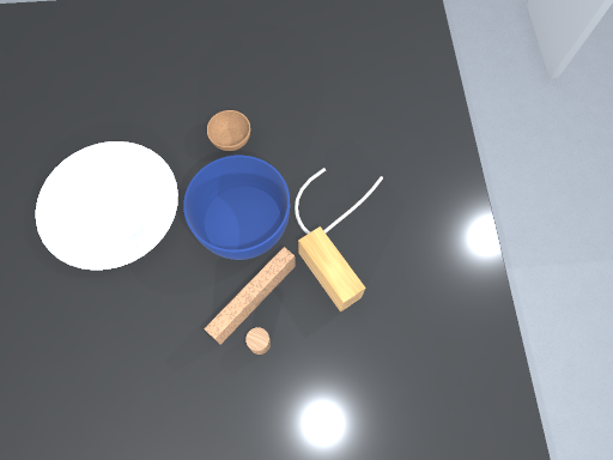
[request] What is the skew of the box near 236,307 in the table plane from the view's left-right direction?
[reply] 48 deg
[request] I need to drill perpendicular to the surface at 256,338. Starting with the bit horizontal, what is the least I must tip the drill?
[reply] 90 deg
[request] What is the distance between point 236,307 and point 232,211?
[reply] 20cm
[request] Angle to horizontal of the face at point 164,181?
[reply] 13 deg
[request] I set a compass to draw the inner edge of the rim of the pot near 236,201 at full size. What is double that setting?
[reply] 17cm
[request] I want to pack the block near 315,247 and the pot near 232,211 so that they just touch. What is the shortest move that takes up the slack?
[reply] 3cm
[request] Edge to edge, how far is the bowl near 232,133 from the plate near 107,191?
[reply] 9cm
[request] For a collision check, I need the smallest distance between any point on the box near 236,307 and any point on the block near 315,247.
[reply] 2cm
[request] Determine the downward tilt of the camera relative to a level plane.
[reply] 69 deg
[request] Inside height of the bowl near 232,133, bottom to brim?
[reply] 4cm
